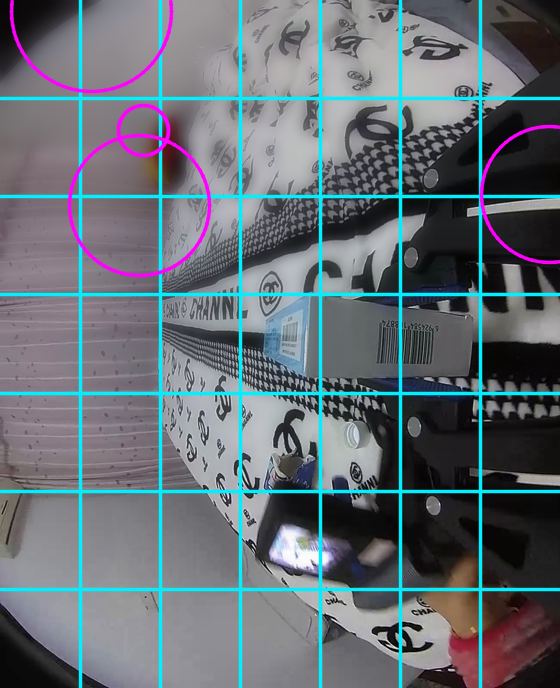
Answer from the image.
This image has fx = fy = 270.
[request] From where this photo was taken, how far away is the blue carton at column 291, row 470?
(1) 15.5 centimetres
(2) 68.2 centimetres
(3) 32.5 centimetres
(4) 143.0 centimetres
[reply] 3
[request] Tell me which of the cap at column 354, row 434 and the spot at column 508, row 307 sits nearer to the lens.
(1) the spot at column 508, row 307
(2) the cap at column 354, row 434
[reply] 1
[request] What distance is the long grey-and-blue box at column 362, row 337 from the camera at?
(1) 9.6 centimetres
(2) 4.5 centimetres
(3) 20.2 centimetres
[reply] 1
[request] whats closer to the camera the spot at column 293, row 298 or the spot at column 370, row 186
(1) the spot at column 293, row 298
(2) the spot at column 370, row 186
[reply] 2
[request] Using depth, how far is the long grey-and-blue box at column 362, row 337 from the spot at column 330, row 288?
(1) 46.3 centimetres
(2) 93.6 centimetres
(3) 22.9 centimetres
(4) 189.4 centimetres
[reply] 3
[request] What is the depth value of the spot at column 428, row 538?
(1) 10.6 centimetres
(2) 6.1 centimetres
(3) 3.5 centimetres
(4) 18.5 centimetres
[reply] 1
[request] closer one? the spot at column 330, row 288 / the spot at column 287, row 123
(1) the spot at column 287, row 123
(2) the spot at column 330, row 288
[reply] 2
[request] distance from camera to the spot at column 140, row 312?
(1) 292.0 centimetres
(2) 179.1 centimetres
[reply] 2
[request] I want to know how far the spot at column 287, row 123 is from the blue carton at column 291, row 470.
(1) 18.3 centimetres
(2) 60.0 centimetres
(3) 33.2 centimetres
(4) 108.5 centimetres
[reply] 2
